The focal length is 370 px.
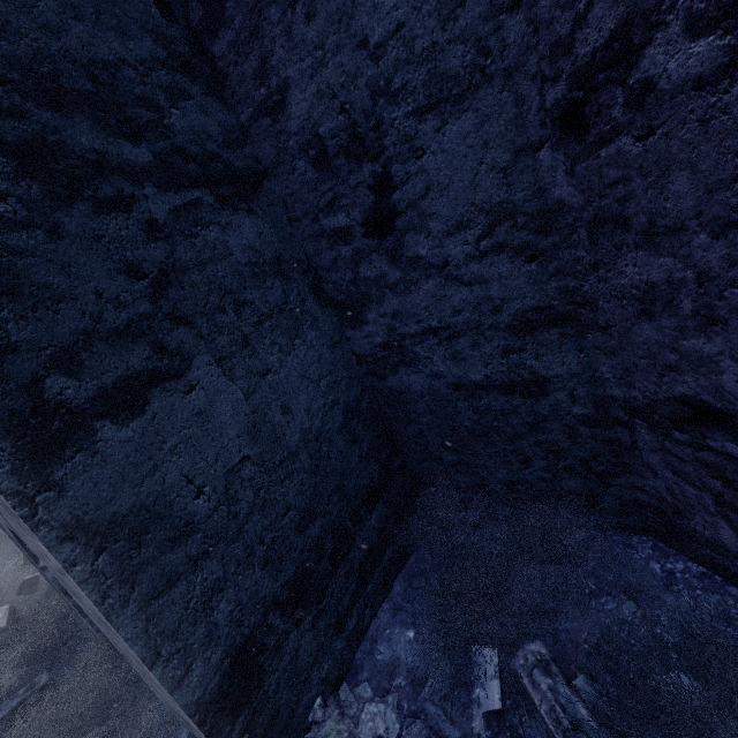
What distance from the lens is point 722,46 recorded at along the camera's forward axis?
48.4 inches

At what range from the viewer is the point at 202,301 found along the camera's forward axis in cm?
244

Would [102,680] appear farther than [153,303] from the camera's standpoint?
Yes

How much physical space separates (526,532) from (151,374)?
2815mm

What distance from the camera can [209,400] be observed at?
7.70ft

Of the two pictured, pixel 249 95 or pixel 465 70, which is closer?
pixel 465 70

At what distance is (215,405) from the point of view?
2.37 metres

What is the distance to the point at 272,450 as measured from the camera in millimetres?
2625

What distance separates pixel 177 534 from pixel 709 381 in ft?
9.39

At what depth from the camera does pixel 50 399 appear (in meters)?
1.77

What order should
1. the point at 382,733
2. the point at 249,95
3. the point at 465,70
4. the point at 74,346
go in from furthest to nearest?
the point at 249,95
the point at 382,733
the point at 465,70
the point at 74,346

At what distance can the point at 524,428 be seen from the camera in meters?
2.90

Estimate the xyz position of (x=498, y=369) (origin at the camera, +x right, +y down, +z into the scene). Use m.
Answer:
(0.98, 0.00, 2.78)

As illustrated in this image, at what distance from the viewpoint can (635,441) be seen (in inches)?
94.7

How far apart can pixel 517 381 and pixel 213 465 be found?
218 centimetres

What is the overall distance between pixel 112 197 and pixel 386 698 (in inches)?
142

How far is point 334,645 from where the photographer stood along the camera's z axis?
8.89 ft

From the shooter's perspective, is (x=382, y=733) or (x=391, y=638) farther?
(x=391, y=638)

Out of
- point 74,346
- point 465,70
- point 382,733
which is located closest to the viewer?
point 74,346

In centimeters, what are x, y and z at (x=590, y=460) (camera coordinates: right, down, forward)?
(164, 68, 273)

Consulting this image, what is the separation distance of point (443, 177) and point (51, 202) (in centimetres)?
221

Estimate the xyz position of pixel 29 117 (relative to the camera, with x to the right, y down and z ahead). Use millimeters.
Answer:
(-1763, -1308, 1916)

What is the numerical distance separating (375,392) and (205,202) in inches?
82.7
